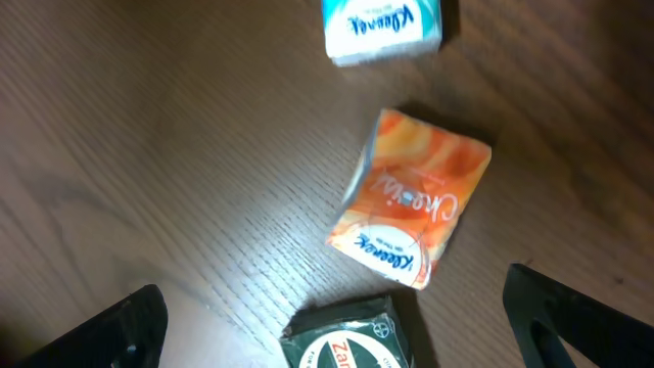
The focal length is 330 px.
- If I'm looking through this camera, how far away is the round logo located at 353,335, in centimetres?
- It's about 16.7cm away.
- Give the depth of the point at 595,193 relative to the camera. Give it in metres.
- Approximately 0.154m.
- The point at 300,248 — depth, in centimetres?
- Looks like 19.6cm.
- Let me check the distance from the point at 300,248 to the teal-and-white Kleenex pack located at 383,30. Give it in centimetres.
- The distance is about 12.4cm.
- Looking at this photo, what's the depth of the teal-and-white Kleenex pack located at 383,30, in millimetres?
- Close to 147mm.
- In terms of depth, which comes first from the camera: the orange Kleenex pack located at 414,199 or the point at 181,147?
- Going with the orange Kleenex pack located at 414,199.
